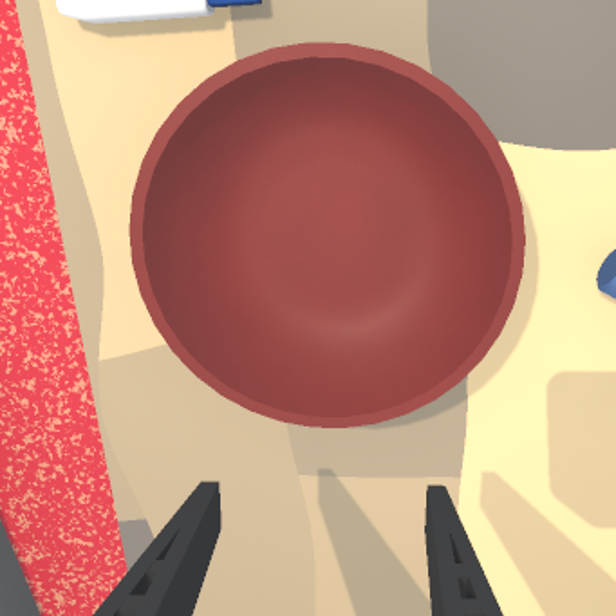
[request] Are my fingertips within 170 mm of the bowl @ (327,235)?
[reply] yes
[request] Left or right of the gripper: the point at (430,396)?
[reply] My answer: right.
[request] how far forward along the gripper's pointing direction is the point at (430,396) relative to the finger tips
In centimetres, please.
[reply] 2.9 cm more.
